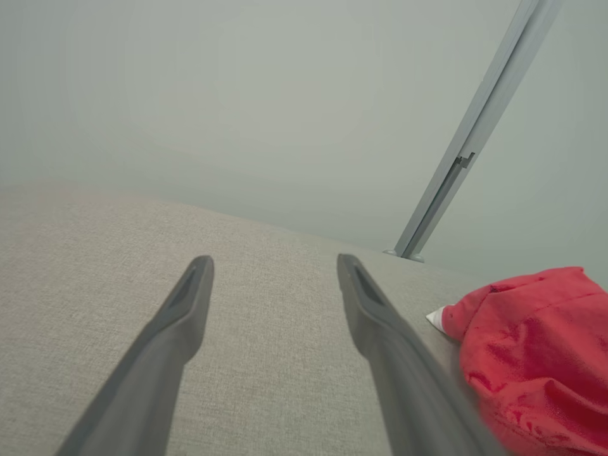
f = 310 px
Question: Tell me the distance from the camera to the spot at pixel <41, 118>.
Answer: 56.7 centimetres

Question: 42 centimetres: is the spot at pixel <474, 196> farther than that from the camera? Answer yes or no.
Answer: yes

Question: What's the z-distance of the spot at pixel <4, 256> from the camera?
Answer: 23.3 centimetres

